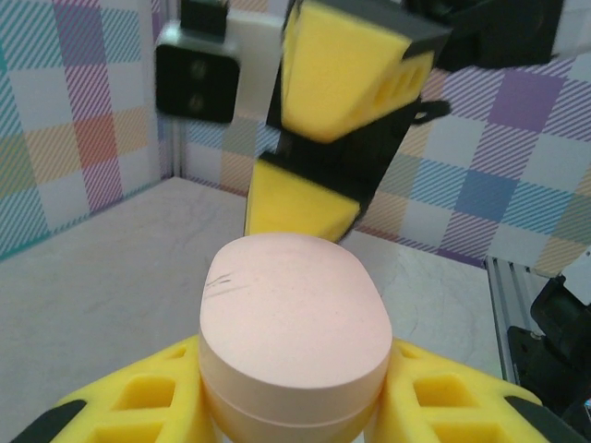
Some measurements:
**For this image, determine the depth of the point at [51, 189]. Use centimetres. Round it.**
~61 centimetres

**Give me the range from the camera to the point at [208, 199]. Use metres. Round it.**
~0.79 metres

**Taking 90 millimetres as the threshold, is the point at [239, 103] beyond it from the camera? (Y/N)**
Y

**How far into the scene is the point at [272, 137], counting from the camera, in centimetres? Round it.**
~80 centimetres

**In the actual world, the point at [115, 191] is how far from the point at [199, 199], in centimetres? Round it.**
~17 centimetres

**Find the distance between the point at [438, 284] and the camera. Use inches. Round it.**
~24 inches

